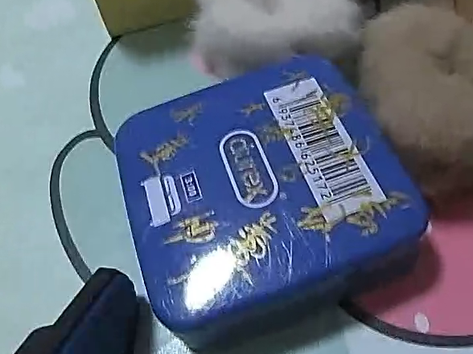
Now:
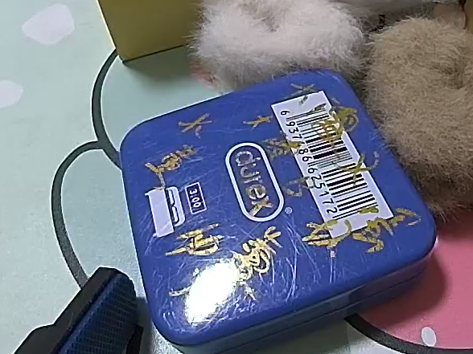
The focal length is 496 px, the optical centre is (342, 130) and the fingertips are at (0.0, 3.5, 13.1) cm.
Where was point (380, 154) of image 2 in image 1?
[373, 139]
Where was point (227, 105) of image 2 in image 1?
[220, 94]
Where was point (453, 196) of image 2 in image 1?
[445, 179]
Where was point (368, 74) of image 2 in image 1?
[360, 59]
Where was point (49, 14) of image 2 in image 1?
[48, 4]
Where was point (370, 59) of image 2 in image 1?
[363, 45]
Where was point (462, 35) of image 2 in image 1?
[454, 20]
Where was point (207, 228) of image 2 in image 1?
[203, 215]
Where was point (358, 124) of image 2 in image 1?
[350, 109]
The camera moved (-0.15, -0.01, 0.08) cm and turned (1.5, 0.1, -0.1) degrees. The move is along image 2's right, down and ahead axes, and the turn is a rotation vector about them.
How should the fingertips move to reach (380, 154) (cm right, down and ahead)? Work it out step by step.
Same point in image 1: (373, 139)
Lens distortion: small
With the camera's turn undone = (373, 139) rotated by (-1.5, -0.1, 0.1) degrees = (372, 152)
Parallax in x = 372 - 380 = -8 px, too small to triangulate
Depth ~ 11.9 cm
Right of the camera = (x - centre x) * depth / focal length = (380 - 342) * 11.9 / 496 = 0.9 cm
Down from the camera = (y - centre y) * depth / focal length = (154 - 130) * 11.9 / 496 = 0.6 cm
From the fingertips = (right, down, depth) - fingertips = (0.9, 0.6, 11.9) - (0.0, 3.5, 13.1) = (0.9, -2.9, -1.2) cm
Between the fingers? no
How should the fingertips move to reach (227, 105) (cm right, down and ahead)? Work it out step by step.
Same point in image 1: (220, 94)
Lens distortion: small
With the camera's turn undone = (220, 94) rotated by (-1.5, -0.1, 0.1) degrees = (219, 107)
Parallax in x = 219 - 227 = -8 px, too small to triangulate
Depth ~ 12.8 cm
Right of the camera = (x - centre x) * depth / focal length = (227 - 342) * 12.8 / 496 = -3.0 cm
Down from the camera = (y - centre y) * depth / focal length = (105 - 130) * 12.8 / 496 = -0.6 cm
From the fingertips = (right, down, depth) - fingertips = (-3.0, -0.6, 12.8) - (0.0, 3.5, 13.1) = (-3.0, -4.1, -0.3) cm
Between the fingers? no
